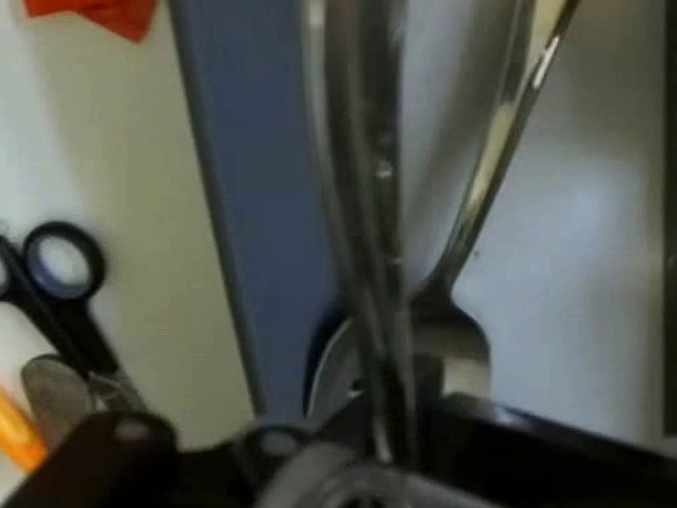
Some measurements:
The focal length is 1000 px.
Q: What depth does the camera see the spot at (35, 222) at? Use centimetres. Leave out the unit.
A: 32.2
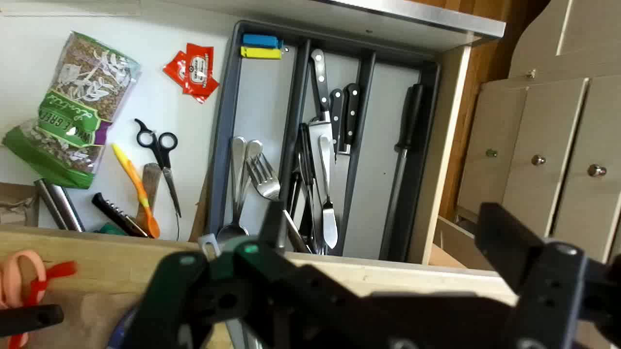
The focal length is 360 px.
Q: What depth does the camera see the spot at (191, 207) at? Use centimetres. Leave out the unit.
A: 60.1
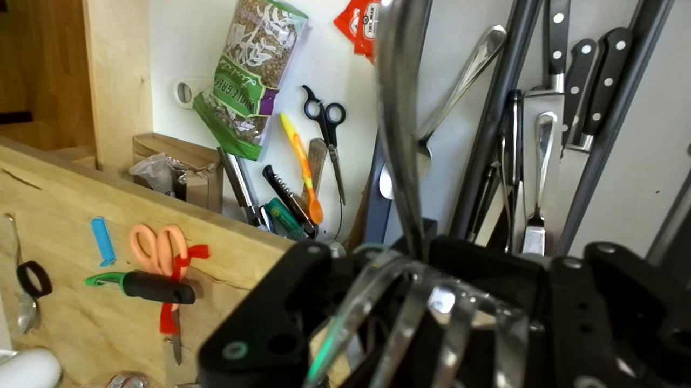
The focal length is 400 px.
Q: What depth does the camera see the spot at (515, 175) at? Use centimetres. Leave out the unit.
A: 43.7
